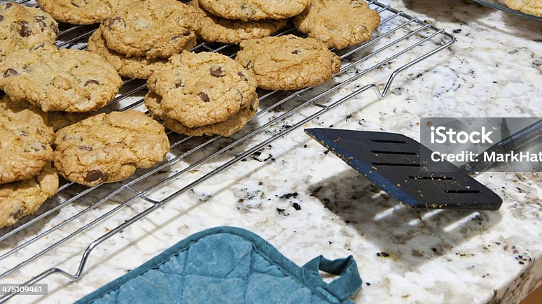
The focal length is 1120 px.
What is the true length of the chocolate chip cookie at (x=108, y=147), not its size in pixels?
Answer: 3.1 in.
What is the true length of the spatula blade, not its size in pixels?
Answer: 5.5 in.
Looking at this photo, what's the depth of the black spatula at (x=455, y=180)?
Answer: 29.9 in.
